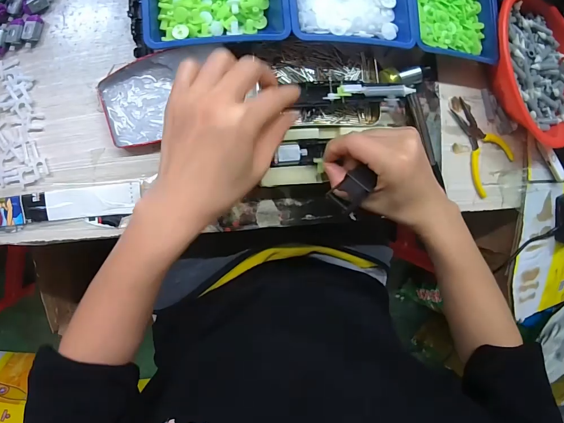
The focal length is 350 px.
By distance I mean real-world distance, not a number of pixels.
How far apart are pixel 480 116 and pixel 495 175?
7.8 centimetres

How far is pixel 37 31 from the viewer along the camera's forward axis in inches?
9.85

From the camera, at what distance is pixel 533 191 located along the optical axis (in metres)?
0.396

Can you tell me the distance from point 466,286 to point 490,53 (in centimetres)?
25.1

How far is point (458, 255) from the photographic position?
27.7 cm

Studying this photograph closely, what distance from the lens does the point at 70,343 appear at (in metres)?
0.236

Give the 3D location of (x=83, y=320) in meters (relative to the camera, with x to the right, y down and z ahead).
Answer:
(-0.158, 0.088, 0.237)

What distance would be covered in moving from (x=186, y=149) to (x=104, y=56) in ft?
0.541

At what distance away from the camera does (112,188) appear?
11.91 inches

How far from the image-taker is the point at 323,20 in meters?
0.279

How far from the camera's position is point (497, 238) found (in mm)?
525

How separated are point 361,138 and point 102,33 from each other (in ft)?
0.848

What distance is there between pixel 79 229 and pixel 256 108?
0.723ft

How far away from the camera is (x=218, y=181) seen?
21.7 centimetres

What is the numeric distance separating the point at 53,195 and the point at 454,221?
37.6 centimetres

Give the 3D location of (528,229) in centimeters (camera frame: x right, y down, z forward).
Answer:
(36.1, 2.3, 41.0)

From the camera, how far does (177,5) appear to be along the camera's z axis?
0.250 meters

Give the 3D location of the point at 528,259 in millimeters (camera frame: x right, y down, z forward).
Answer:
(376, 67, 425)
